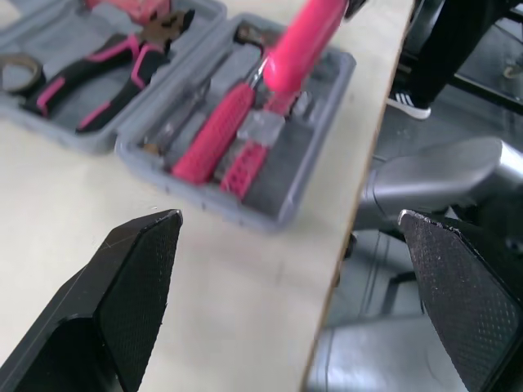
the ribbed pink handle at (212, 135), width Roughly 2.3 centimetres.
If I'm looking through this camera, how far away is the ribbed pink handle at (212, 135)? Roughly 21.9 centimetres.
